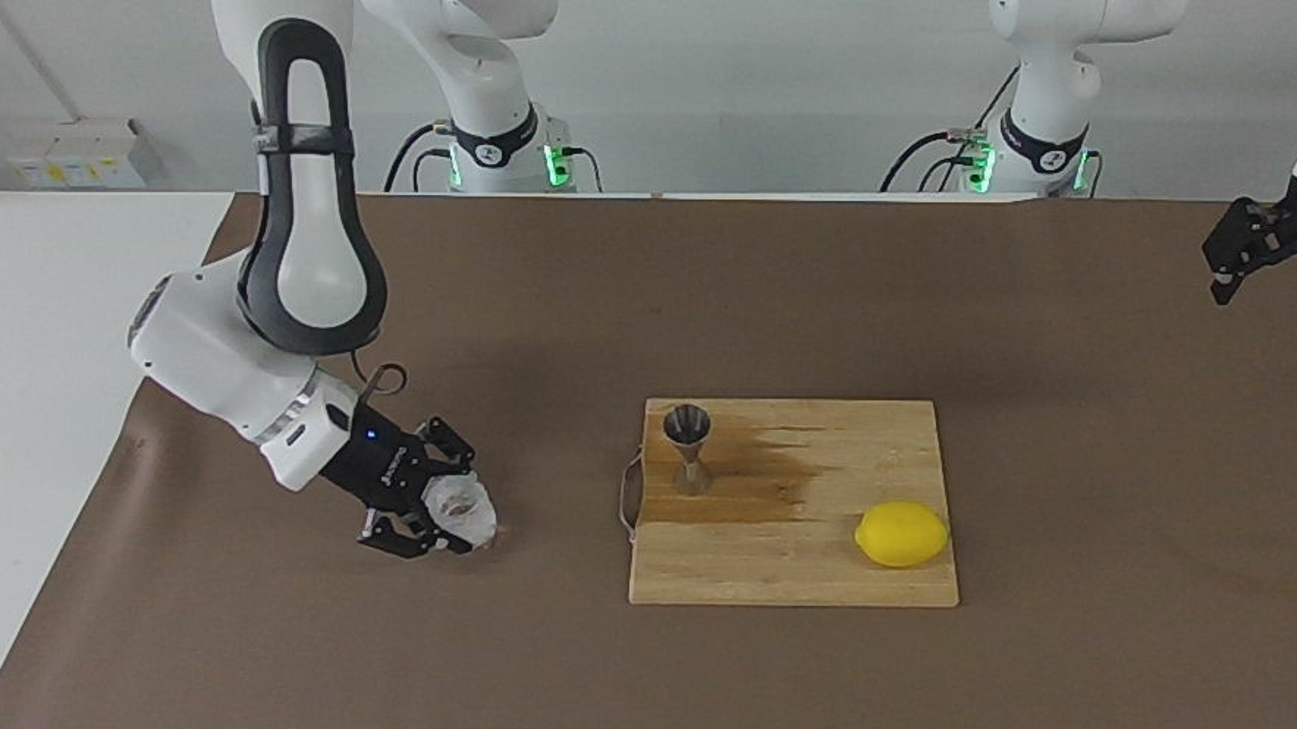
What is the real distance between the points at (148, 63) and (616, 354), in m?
1.349
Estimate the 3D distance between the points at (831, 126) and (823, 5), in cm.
30.0
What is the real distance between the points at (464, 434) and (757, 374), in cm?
34.4
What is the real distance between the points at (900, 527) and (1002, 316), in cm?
38.0
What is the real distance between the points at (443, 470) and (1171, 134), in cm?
173.5
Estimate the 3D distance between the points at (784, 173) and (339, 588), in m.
1.405
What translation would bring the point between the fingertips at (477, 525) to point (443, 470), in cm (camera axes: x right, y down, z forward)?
-2.3, -6.0, -3.3
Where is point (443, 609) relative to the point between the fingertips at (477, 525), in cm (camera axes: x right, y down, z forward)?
-3.0, 8.1, -1.2
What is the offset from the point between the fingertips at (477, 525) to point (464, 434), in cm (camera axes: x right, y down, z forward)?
-4.8, -8.4, 10.7
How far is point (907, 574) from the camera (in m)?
0.906
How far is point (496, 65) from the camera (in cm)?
121.7
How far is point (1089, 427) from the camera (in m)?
1.036
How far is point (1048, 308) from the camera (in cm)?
113.6
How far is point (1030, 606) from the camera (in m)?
0.909
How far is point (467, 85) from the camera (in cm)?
120.9
